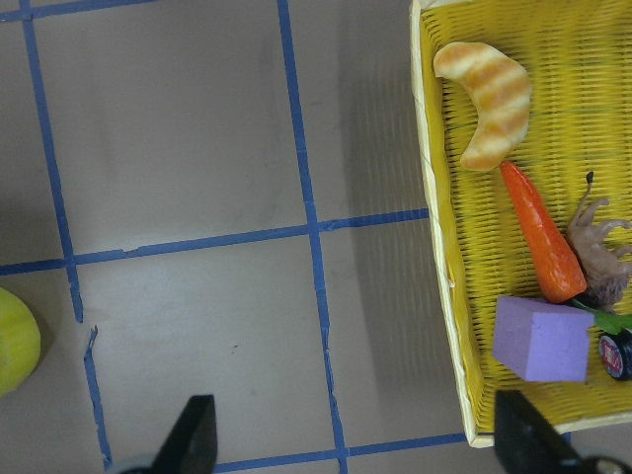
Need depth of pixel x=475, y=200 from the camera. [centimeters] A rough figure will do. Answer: The camera is 44 cm from pixel x=475, y=200.
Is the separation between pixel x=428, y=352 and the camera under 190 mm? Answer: no
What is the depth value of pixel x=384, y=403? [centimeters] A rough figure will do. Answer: I'd estimate 47 cm.
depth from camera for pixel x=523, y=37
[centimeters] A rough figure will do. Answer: 42 cm.
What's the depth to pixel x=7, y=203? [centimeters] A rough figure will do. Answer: I'd say 45 cm.
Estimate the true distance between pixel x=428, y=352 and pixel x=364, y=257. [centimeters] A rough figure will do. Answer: I'd say 12 cm.
